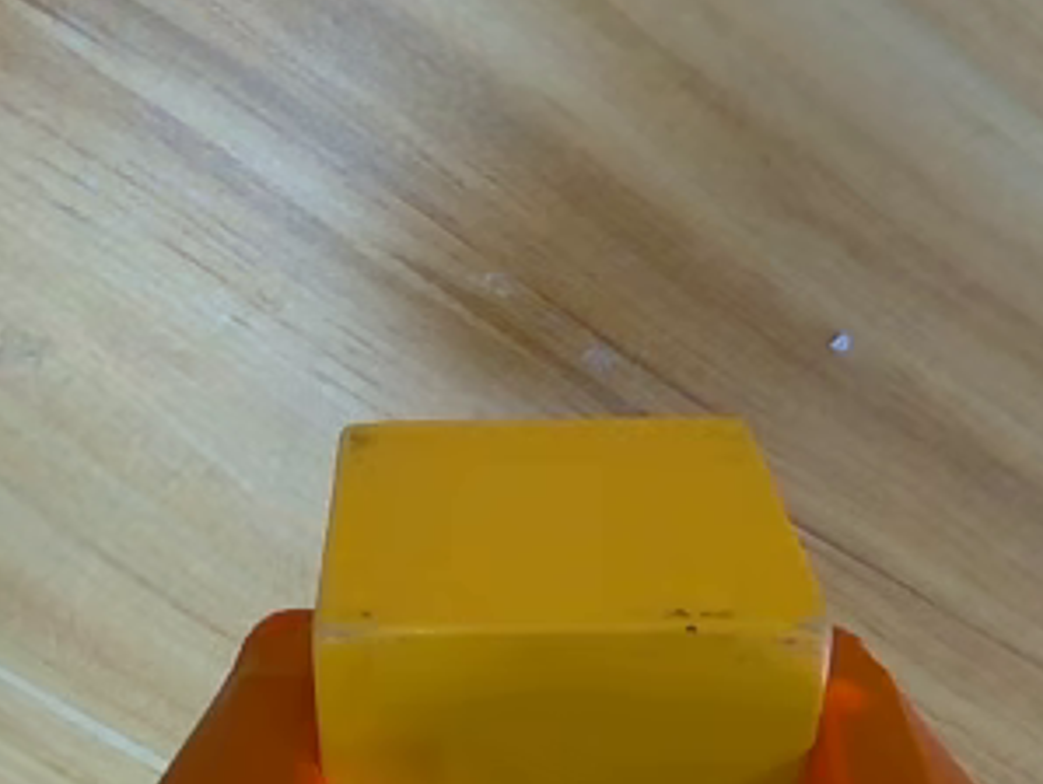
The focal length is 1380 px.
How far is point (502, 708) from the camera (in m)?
0.113
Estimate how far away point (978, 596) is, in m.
0.217
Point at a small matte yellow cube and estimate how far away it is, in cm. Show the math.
Location: (572, 638)
Opposite edges: (320, 707), (820, 698)
Apparent size = √((820 - 320)² + (707 - 698)²) = 500 px
Physical size ≈ 4.1 cm
Distance = focal length · physical size / apparent size = 1380 · 4.1 / 500 = 11.3 cm
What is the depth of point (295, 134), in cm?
18.7
